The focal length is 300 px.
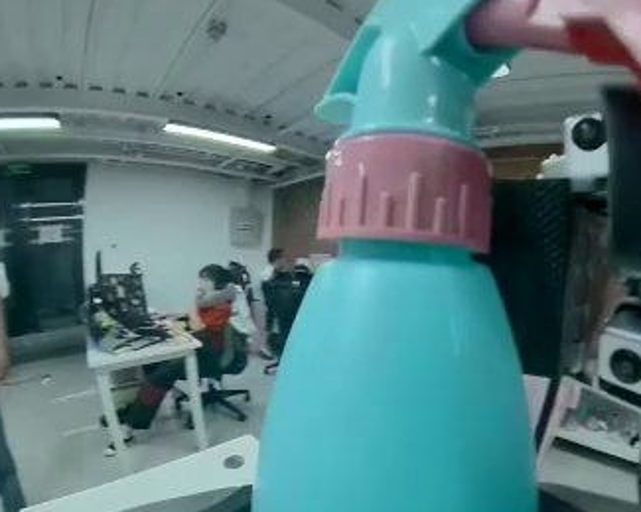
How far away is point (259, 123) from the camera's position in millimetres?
4033

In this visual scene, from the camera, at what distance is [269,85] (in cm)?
313.5

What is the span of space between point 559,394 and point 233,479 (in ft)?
4.117

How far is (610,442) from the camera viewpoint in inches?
47.54

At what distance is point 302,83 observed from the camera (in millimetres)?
3078

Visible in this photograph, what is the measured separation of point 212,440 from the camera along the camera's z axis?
1.909 metres

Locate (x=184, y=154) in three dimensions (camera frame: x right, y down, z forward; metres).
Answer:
(-2.151, -1.656, 4.806)

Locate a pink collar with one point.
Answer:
[405,193]

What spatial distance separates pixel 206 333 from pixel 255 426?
825 mm

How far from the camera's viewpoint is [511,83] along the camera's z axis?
2.293m

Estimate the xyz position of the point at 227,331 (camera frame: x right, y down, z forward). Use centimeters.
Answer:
(-69.7, 53.4, 216.6)

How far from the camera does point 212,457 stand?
2.102 ft

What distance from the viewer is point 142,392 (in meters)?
1.895
